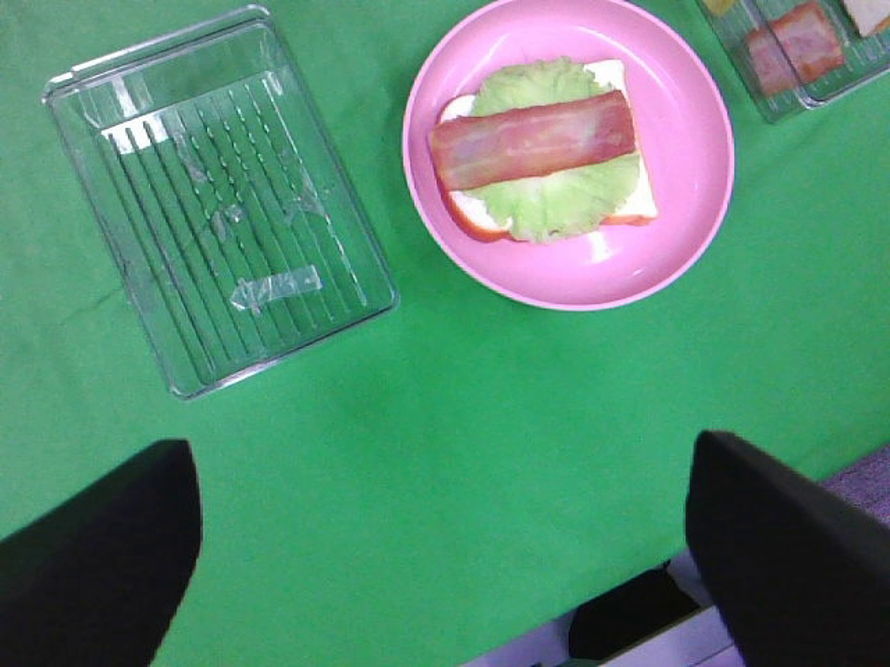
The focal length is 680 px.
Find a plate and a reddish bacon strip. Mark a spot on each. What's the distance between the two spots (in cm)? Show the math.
Plate: at (609, 267), depth ≈ 44.6 cm
Reddish bacon strip: at (511, 145), depth ≈ 42.2 cm
Offset in the image plane ≈ 9.9 cm
Depth offset = 44.6 - 42.2 = 2.4 cm
Straight-line distance = √(offset in the image plane² + depth offset²) = √(9.9² + 2.4²) = 10.2 cm
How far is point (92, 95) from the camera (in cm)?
39.3
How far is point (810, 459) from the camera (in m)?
0.452
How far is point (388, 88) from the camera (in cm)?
45.2
